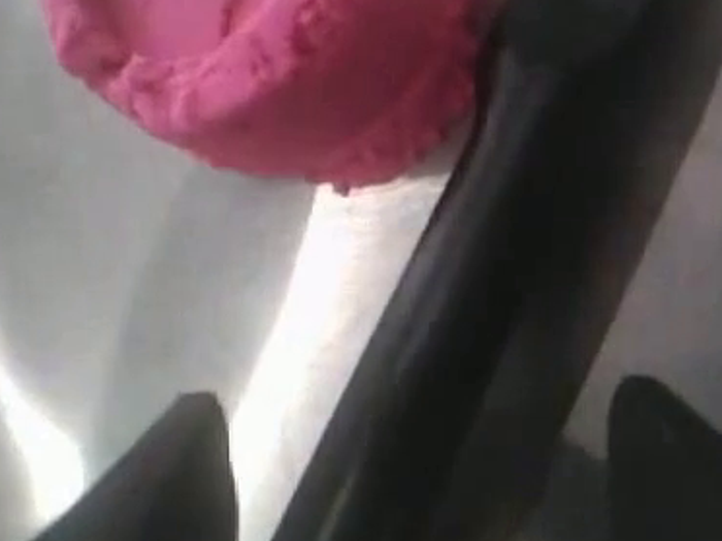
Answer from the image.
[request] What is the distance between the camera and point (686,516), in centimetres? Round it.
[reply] The depth is 9 centimetres.
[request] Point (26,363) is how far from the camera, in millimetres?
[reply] That's 180 millimetres.
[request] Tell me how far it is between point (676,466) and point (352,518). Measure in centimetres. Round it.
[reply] Just about 4 centimetres.
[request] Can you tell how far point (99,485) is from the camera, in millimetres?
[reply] 91 millimetres from the camera.
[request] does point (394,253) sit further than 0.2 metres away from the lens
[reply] no
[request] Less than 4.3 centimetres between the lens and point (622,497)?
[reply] no
